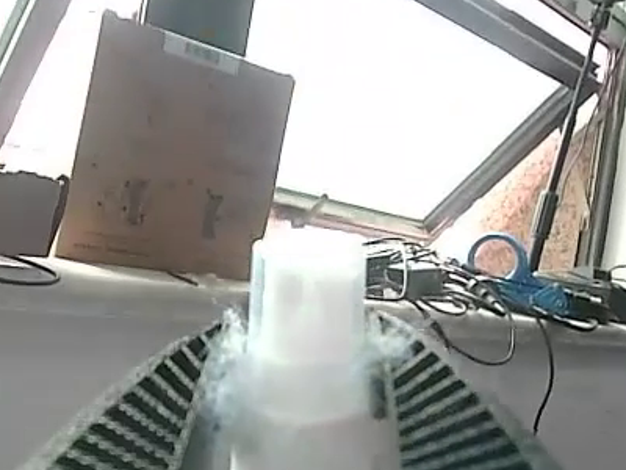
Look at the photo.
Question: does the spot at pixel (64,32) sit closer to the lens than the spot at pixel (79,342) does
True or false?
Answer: false

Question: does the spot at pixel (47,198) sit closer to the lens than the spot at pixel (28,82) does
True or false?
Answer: true

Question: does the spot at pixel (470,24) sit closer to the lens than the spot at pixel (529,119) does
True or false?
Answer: true

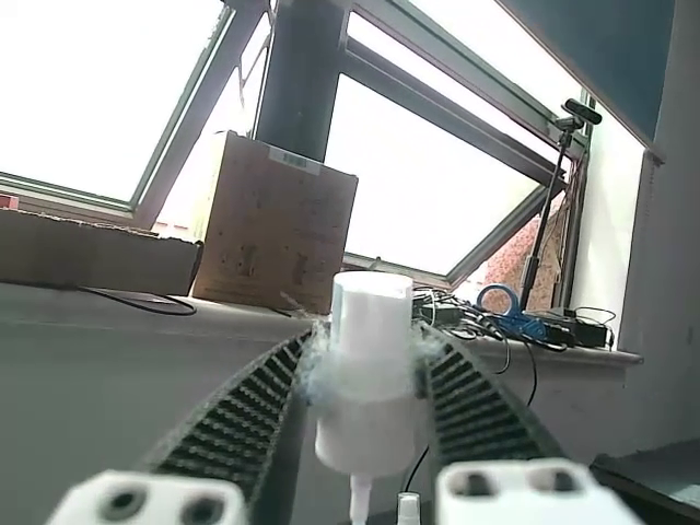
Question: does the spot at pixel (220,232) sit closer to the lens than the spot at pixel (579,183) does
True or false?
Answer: true

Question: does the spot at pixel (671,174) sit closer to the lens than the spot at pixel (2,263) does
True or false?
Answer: false

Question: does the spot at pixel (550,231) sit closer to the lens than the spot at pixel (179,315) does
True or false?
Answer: false

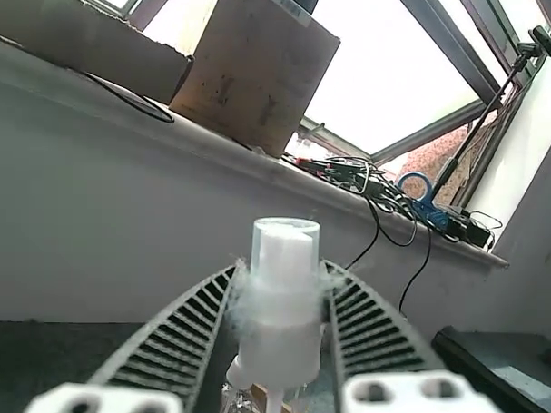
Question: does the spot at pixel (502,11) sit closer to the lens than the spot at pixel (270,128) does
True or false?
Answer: false

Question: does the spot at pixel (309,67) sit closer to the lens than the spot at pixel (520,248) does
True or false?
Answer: true

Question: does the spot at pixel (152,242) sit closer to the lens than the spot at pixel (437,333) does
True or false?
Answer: true

